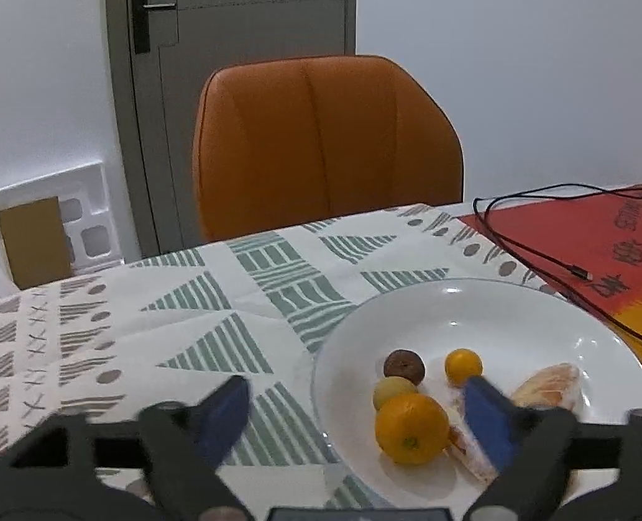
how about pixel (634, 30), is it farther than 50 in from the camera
no
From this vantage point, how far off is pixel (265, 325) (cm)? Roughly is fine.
about 34 cm
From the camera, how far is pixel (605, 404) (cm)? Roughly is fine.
about 23 cm
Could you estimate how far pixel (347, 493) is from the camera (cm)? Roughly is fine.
about 22 cm
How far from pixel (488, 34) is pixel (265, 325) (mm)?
about 990 mm
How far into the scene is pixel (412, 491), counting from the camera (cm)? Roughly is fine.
about 20 cm
